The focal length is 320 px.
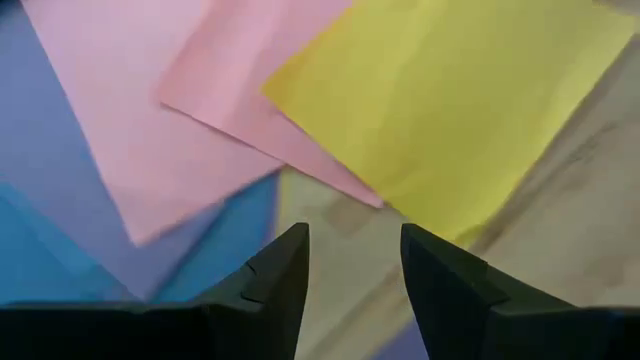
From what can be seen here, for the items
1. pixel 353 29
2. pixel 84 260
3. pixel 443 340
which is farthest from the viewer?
pixel 353 29

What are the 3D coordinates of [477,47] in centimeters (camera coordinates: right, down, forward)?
(15.3, -13.4, 31.8)

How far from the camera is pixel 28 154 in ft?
0.961

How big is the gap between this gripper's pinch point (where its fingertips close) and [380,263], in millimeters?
178

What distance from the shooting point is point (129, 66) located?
1.022ft

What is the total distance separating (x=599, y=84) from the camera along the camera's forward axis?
0.309 metres

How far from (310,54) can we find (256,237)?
0.182 metres

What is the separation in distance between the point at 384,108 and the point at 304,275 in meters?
0.240

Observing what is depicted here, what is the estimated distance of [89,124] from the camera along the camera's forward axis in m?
0.299

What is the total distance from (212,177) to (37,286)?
0.169 metres

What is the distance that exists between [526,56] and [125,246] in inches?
16.23

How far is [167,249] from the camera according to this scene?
0.901 ft

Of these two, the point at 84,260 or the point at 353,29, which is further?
the point at 353,29

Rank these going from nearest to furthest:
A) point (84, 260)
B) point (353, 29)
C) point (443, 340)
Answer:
point (443, 340)
point (84, 260)
point (353, 29)

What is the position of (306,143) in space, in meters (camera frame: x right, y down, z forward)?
(-0.015, -0.036, 0.296)

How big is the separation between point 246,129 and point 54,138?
0.178m

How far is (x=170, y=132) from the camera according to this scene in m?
0.297

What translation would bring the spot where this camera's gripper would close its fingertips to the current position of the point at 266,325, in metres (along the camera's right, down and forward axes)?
(-0.020, 0.006, -0.053)

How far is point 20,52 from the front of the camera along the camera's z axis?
1.033 feet

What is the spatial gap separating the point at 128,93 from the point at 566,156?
41.4cm

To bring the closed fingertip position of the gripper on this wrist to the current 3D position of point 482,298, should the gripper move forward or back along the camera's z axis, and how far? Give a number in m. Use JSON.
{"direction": "back", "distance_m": 0.049}

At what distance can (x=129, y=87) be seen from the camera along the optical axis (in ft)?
1.007

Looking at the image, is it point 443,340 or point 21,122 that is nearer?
point 443,340

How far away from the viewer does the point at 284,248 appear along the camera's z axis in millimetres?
84

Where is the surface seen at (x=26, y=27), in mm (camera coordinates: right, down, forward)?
(-295, -155, 320)

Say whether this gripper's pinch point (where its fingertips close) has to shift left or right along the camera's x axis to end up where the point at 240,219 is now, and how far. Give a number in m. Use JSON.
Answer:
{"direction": "left", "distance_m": 0.081}
